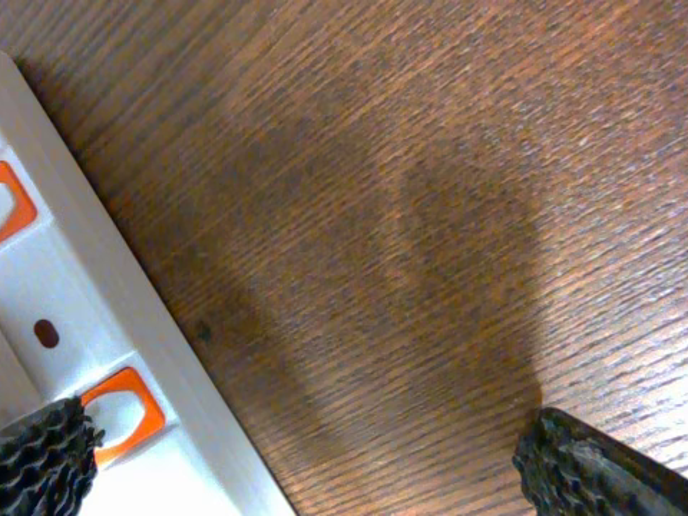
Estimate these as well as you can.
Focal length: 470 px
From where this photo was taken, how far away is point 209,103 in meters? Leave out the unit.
0.108

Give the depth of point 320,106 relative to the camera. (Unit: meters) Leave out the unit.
0.102

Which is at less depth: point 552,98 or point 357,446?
point 552,98

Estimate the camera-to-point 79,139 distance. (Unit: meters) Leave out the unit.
0.116

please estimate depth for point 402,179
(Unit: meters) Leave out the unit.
0.101

